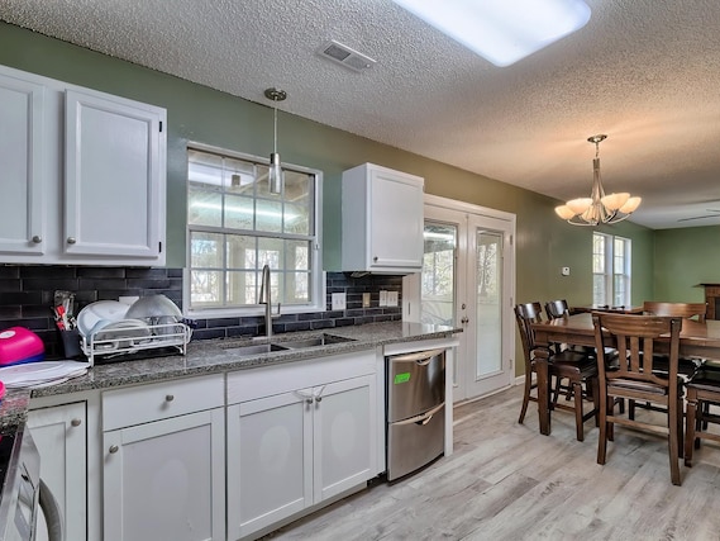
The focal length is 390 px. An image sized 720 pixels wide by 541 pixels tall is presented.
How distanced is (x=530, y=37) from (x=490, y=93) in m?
0.58

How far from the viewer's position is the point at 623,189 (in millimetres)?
4839

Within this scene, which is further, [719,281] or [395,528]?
[719,281]

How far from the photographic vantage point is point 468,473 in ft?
8.41

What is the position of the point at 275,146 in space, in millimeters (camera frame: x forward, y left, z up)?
(2667, 575, 843)

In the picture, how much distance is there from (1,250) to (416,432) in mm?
2305

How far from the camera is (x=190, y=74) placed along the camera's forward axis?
2.24 meters

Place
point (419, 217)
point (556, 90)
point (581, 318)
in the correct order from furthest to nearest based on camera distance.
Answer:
point (581, 318), point (419, 217), point (556, 90)

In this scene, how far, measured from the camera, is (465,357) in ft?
13.2

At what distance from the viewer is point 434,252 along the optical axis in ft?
12.8

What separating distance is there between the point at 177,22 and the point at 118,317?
4.52 feet

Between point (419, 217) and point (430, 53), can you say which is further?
point (419, 217)

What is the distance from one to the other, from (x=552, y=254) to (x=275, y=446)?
15.2ft

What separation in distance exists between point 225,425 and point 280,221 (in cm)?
147

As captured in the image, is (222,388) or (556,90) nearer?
(222,388)

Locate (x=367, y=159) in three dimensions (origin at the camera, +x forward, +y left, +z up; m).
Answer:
(3.22, -0.06, 0.92)

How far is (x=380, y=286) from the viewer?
10.8 feet

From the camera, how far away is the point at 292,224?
2.86 m

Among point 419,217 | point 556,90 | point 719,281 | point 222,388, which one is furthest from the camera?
point 719,281

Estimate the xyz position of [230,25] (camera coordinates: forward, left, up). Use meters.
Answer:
(1.81, 0.59, 1.12)

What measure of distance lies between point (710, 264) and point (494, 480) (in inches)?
327

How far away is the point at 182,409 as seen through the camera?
5.39 feet

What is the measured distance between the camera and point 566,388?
3592mm
